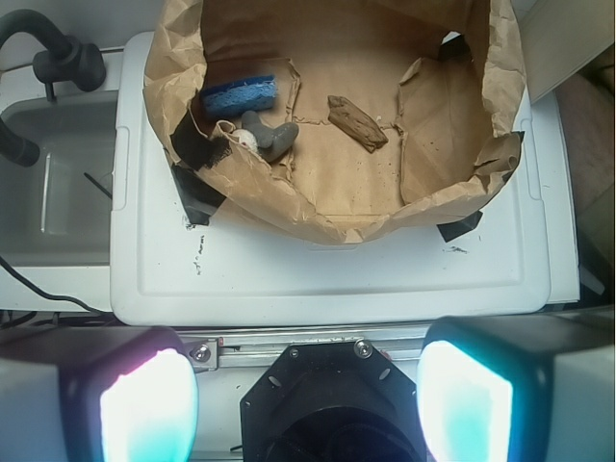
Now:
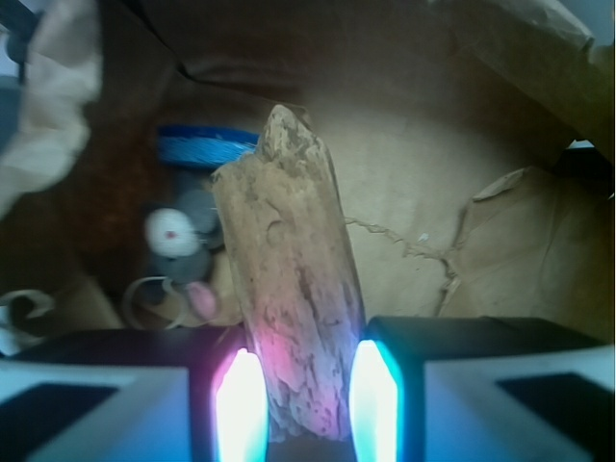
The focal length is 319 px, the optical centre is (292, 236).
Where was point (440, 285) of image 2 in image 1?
[397, 142]
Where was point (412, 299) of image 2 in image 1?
[384, 153]
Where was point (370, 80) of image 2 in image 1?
[320, 34]
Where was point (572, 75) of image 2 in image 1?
out of view
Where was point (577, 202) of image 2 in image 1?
[456, 72]
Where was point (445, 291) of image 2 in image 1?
[401, 144]
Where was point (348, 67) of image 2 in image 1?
[306, 29]
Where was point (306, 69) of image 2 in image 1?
[280, 37]
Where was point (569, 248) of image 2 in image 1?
[460, 98]
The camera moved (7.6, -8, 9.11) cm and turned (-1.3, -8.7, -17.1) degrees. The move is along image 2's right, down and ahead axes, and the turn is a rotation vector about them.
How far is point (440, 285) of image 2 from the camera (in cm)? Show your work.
In image 1: (397, 142)
Lens distortion: small
With the camera's turn undone = (397, 142) rotated by (1.3, 8.7, 17.1) degrees = (481, 173)
Shift in y = 173 - 285 = -112 px
Pixels from centre = 173 - 236 = -63 px
Depth = (focal length * move down - pixels from centre * move ahead) / shift = (319 * (-8) - (-63) * 9.11) / (-112) = (-2552 - (-573.93)) / (-112) = -1978.07 / (-112) = 17.7 cm
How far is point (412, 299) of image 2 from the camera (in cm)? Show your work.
In image 1: (384, 153)
Lens distortion: small
With the camera's turn undone = (384, 153) rotated by (1.3, 8.7, 17.1) degrees = (463, 180)
Shift in y = 180 - 299 = -119 px
Pixels from centre = 180 - 236 = -56 px
Depth = (focal length * move down - pixels from centre * move ahead) / shift = (319 * (-8) - (-56) * 9.11) / (-119) = (-2552 - (-510.16)) / (-119) = -2041.84 / (-119) = 17.2 cm
